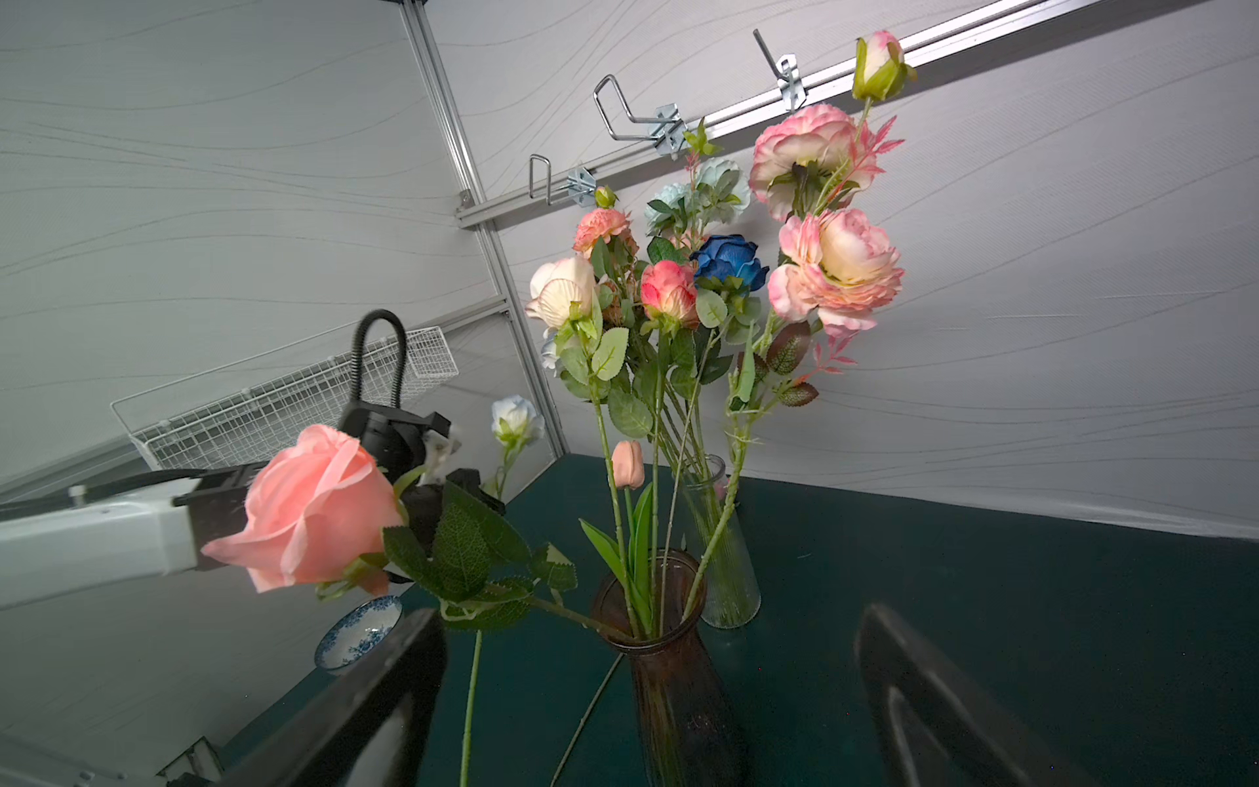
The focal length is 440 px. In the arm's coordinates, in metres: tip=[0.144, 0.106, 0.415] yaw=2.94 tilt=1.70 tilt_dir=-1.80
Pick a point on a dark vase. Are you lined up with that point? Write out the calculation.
Dark vase: at (692, 739)
Going straight down, the gripper lands: below the image
Offset right in the image ≈ -0.033 m
Offset up in the image ≈ 0.196 m
Image right, in the arm's axes = (cos(yaw), sin(yaw)) = (cos(2.94), sin(2.94)) = (-0.980, 0.200)
Image up, in the arm's axes = (-sin(yaw), cos(yaw)) = (-0.200, -0.980)
Move = offset right × image right + offset up × image up = -0.033 × (-0.980, 0.200) + 0.196 × (-0.200, -0.980) = (-0.007, -0.199) m
Target = tip + move = (0.144, 0.106) + (-0.007, -0.199) = (0.137, -0.093) m
Length of the move = √((-0.007)² + (-0.199)²) = 0.199 m
Lined up (within 0.02 m)? 0.199 ≥ 0.02, so no
